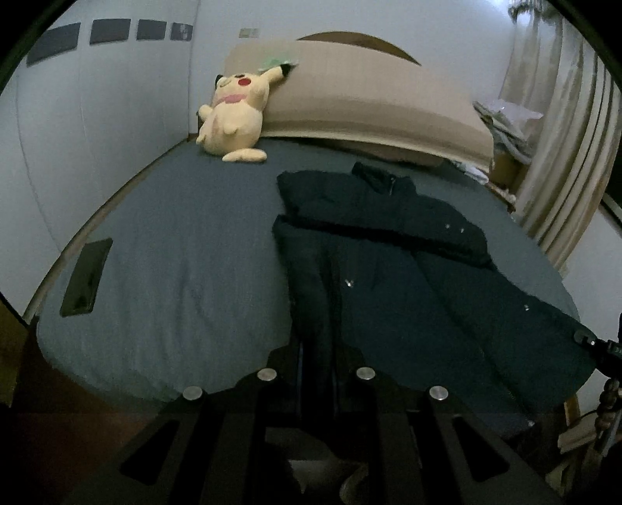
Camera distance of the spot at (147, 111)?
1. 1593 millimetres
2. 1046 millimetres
2
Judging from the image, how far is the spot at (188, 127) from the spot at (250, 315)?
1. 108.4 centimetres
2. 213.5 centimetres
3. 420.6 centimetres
2
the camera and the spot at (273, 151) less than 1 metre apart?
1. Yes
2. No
1
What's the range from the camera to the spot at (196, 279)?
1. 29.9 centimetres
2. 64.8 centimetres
1
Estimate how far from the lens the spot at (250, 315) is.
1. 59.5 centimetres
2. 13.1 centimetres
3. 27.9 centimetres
3
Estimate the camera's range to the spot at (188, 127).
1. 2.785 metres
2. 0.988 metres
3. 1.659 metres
3
